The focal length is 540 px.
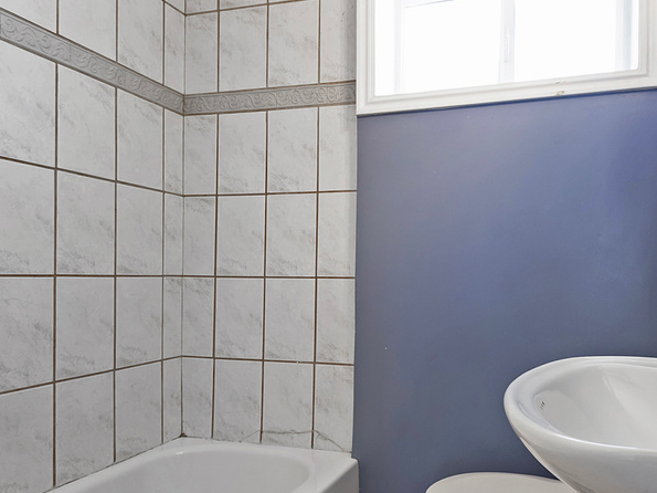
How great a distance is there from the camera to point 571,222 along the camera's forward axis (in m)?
1.48

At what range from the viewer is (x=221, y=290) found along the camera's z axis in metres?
2.00

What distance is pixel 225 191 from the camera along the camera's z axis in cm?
201

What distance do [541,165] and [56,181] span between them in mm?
1351

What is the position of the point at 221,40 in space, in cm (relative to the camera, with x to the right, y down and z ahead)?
(-36, -72, 206)

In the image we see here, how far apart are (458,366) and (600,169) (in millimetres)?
711

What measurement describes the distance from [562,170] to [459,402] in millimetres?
756

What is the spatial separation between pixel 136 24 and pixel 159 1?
158 mm

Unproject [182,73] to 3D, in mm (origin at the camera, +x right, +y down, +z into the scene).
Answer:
(-503, -615, 2116)

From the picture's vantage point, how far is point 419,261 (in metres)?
1.67

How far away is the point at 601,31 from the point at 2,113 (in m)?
1.72

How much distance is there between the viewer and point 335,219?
182 centimetres

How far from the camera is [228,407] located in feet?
6.47

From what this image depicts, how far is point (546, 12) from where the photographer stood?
5.80 feet

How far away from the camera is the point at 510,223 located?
5.10ft

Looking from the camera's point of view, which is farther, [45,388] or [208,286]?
[208,286]

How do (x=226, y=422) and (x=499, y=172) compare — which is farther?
(x=226, y=422)

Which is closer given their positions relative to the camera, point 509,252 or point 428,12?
point 509,252

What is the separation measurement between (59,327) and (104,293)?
18 centimetres

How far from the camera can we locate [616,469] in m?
0.50

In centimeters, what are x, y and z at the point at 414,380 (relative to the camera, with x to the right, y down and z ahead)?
(27, 42, 166)
